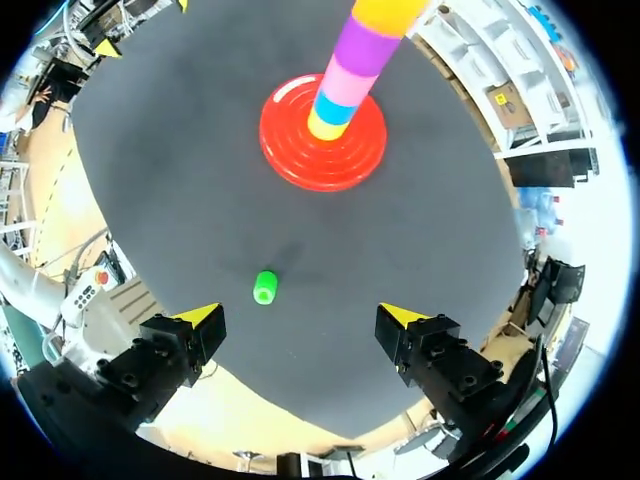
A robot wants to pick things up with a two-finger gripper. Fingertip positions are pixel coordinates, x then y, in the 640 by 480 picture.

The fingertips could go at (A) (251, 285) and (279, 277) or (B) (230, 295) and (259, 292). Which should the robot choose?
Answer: A

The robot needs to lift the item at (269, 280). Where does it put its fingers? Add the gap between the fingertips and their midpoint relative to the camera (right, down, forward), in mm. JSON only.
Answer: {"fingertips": [[248, 278], [284, 290]], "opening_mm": 47, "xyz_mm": [-52, 63, 256]}

